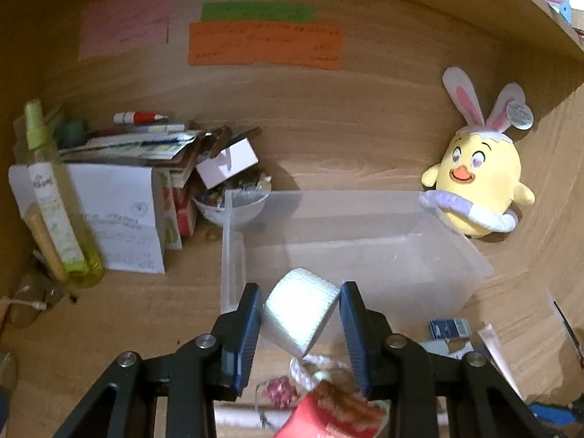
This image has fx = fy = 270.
Prompt: In the photo, is the white tape roll right or left of the green bottle?
Options: left | right
Response: right

Prompt: The green bottle: which way does the red packet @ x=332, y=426 have to move to get there, right or left?
Options: left | right
Response: left

Prompt: Depth relative to the camera, the white tape roll vs the green bottle: closer or farther?
Options: farther | closer
Response: closer

Prompt: Is the white tape roll too broad to fit between fingers with a 0.01 m opening?
Options: Yes | No
Response: Yes

Prompt: If the green bottle were pushed to the red packet, would it move closer to the viewer or farther from the viewer?
Options: closer | farther
Response: closer

Prompt: To drag the red packet across to the white tape roll, does it go up or down in the image?
Options: up | down
Response: up

Prompt: To get the green bottle to the red packet, which way does it have to go in the frame: down or up?
Options: up | down
Response: down

